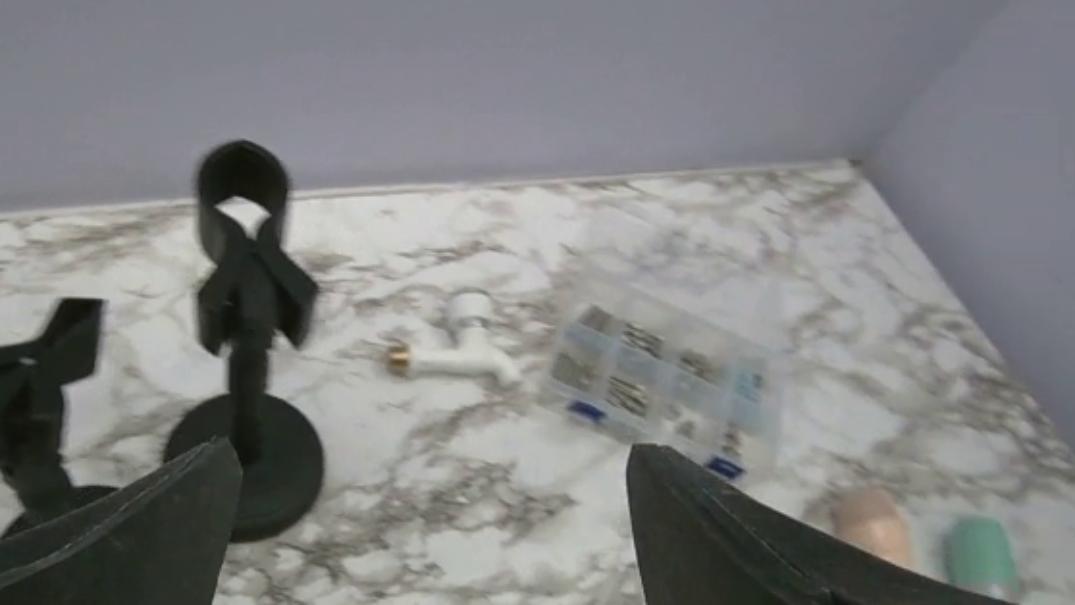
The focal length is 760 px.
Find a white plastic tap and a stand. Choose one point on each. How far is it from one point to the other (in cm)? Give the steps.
White plastic tap: pixel (471, 311), depth ≈ 61.0 cm
Stand: pixel (257, 293), depth ≈ 32.9 cm
Offset across the image ≈ 9.5 cm
Depth offset = 61.0 − 32.9 = 28.1 cm
Distance = √(offset across the image² + depth offset²) = √(9.5² + 28.1²) = 29.7 cm
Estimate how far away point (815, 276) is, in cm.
79.8
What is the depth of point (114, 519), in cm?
10.0
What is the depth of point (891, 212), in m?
0.901
